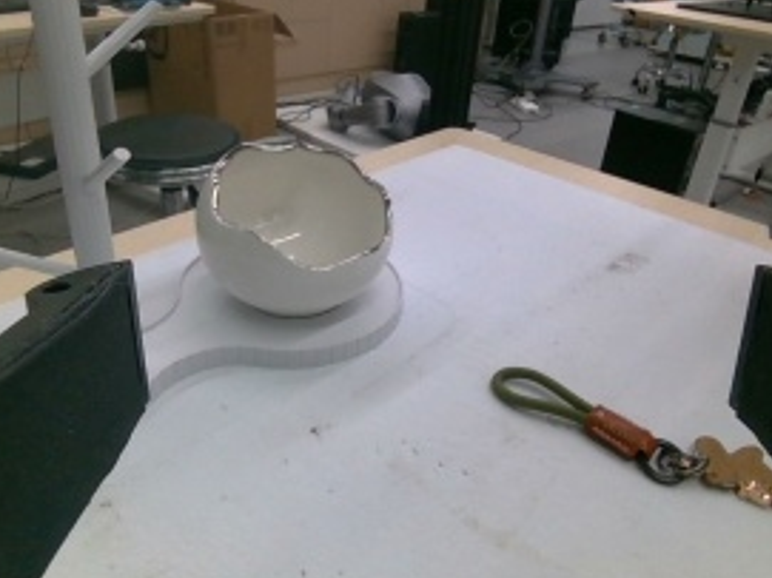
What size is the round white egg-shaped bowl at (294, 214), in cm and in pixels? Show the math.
Physical span: about 13.0 cm
Edges: (197, 229), (391, 229)
Span in pixels = 391 - 197 = 194 px
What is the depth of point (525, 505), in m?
0.327
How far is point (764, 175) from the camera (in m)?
2.519
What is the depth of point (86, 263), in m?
0.331
